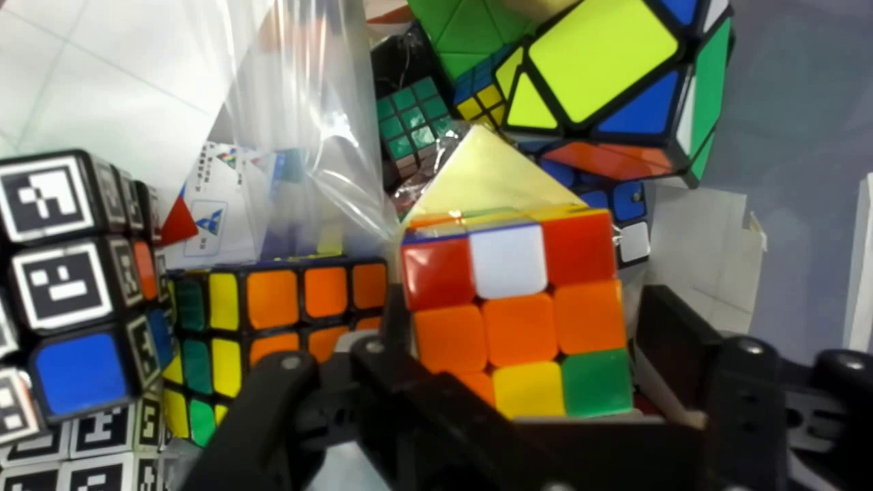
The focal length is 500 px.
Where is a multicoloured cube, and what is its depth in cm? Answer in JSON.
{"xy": [520, 327], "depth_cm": 12.7}
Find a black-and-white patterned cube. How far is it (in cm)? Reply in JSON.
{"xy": [61, 266], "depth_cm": 10.0}
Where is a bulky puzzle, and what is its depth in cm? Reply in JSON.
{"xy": [608, 69], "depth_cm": 15.3}
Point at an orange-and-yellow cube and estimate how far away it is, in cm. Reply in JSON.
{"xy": [273, 299], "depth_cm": 13.4}
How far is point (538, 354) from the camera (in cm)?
12.8
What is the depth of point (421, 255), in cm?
12.5
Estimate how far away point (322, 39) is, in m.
0.170
